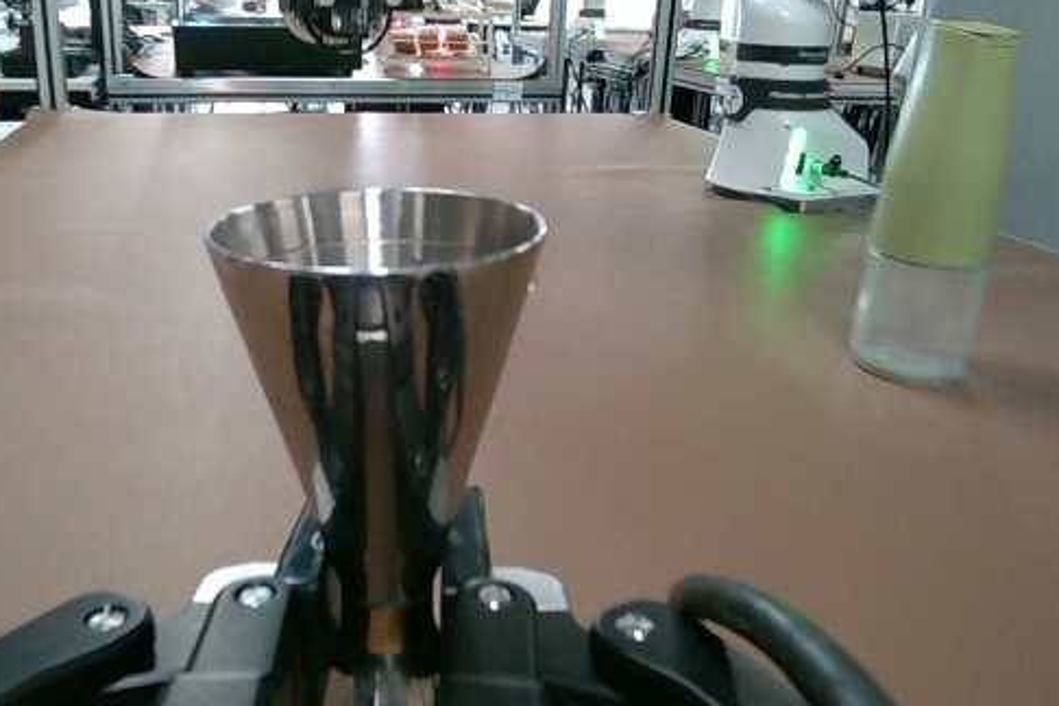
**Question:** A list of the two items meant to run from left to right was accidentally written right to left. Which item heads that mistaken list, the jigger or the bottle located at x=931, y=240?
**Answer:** the bottle

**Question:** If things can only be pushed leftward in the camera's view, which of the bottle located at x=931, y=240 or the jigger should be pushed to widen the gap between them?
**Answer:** the jigger

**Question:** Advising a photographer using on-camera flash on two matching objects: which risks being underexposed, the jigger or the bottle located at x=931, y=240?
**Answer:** the bottle

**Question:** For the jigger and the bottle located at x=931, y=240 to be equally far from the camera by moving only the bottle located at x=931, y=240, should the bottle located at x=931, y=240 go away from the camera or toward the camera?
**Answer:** toward the camera

